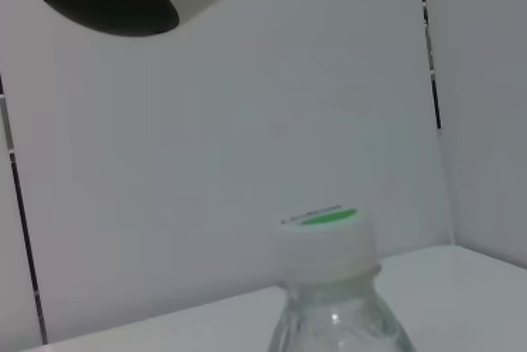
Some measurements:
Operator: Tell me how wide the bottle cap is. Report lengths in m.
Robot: 0.027 meters
